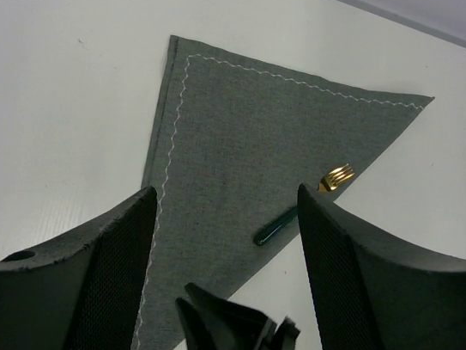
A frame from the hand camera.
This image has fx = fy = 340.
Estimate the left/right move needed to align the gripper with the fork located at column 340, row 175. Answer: right by 7.1 in
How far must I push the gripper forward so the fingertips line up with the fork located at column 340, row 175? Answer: ~8.8 in
